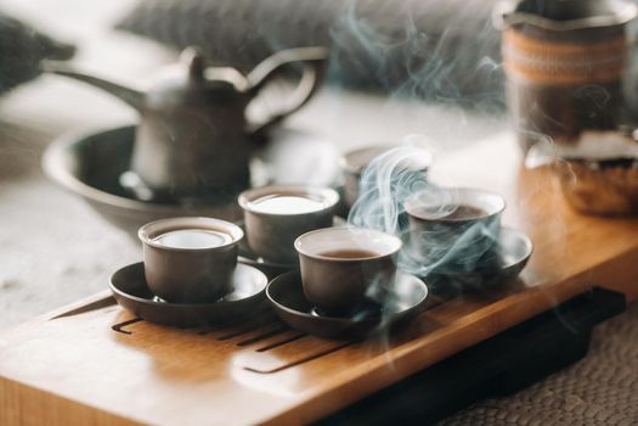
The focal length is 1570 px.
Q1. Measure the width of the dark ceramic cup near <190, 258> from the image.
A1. ~5.7 cm

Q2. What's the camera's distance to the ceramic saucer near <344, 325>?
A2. ~95.3 cm

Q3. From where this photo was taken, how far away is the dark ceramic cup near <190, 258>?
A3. ~96.6 cm

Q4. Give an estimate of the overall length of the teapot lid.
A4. ~7.5 cm

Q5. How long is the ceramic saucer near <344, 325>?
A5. ~9.2 cm

